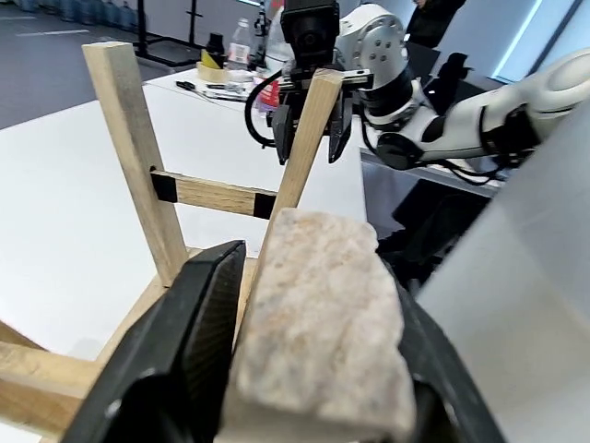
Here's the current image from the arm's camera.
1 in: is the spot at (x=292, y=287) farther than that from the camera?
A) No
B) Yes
B
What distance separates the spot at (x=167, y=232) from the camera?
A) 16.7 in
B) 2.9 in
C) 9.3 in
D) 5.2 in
C
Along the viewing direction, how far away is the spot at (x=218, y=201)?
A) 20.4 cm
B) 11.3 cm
A
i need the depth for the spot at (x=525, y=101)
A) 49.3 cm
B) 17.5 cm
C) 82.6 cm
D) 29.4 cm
D
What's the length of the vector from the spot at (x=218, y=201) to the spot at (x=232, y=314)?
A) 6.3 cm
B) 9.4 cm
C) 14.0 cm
C
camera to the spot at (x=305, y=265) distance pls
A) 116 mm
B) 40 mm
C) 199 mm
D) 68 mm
D
